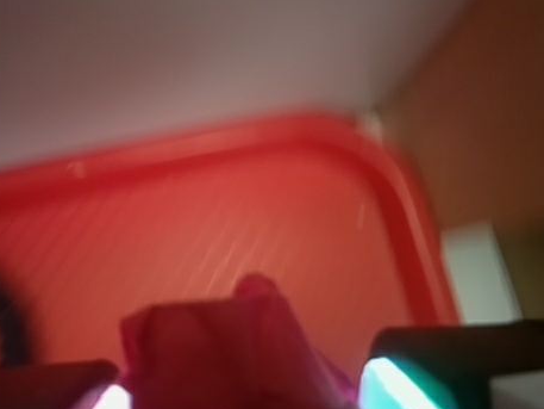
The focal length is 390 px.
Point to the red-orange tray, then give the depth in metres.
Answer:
[244,212], 0.196 metres

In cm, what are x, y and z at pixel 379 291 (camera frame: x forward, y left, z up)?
(19.6, -5.4, -4.3)

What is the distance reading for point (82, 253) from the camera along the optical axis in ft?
0.596

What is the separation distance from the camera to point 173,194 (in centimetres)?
19.4

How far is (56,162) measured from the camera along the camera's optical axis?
7.17 inches

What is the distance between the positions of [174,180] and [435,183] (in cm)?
12.8

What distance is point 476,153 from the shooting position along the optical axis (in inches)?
6.63

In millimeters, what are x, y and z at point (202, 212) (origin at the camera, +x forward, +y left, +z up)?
(194, 34, -4)

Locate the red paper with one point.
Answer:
[231, 378]

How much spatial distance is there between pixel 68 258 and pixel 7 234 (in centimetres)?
3.2

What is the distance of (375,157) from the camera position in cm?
20.4

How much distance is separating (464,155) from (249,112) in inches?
3.94

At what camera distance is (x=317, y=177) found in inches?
8.12

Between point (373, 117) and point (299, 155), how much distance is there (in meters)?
0.049

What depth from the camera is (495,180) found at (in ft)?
0.531

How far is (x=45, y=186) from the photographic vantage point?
18.1cm
